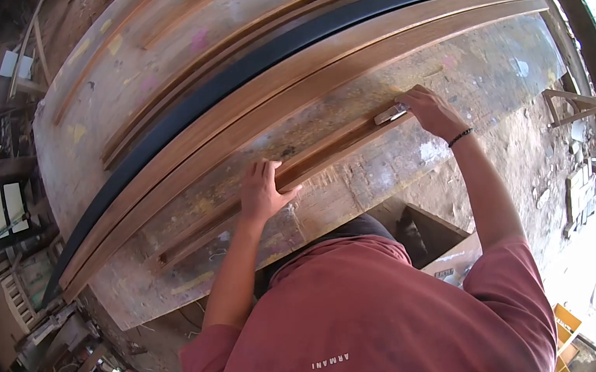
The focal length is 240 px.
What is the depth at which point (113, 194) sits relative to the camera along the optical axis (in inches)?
22.49

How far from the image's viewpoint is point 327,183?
0.590 metres

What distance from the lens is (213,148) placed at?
55.3cm

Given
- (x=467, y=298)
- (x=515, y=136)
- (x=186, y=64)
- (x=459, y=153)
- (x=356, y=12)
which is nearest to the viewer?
(x=467, y=298)

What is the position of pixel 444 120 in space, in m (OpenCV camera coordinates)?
(0.285, -0.131, 0.394)

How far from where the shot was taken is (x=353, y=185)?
59.0 centimetres

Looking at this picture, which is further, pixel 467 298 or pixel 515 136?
pixel 515 136

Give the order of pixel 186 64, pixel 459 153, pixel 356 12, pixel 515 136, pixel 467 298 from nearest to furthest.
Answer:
pixel 467 298
pixel 459 153
pixel 356 12
pixel 186 64
pixel 515 136

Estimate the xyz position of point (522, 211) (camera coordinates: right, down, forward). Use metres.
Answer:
(1.816, 0.208, 1.288)

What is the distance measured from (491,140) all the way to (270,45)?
5.171 feet

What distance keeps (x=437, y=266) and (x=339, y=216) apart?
0.461 meters

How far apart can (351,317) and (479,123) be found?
0.645 meters

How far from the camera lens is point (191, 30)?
1.765 feet

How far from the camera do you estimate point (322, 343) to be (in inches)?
8.60

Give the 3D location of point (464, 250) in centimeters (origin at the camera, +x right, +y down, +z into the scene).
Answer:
(60.6, 24.0, 69.9)

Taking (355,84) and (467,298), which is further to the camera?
(355,84)

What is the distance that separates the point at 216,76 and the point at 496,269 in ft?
2.286

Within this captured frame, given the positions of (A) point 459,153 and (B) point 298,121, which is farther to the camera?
(B) point 298,121

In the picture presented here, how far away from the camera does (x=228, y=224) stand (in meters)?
0.615

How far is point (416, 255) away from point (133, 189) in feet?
5.104

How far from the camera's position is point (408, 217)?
4.604 ft

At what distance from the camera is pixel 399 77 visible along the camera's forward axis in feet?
1.760

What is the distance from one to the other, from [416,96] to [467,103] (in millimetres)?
246
